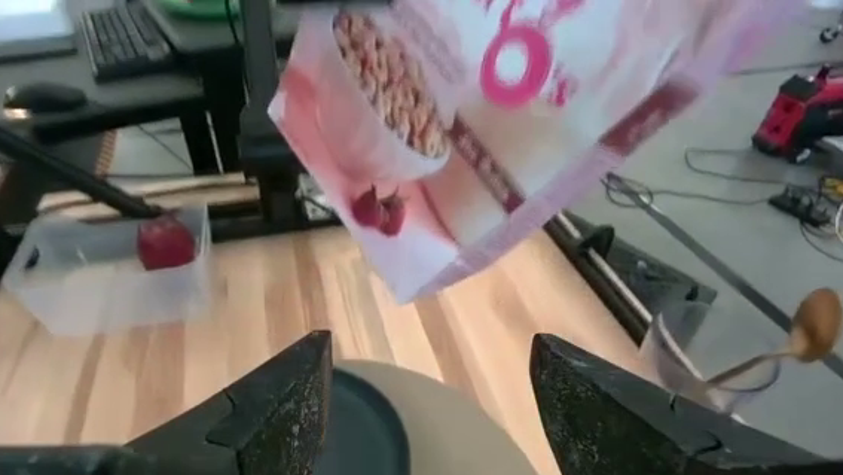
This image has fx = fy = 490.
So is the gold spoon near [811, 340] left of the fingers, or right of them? right
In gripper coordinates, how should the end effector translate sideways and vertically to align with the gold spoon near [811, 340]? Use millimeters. 270 right; 101 down
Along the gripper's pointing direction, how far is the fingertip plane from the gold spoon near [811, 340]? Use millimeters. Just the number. 188
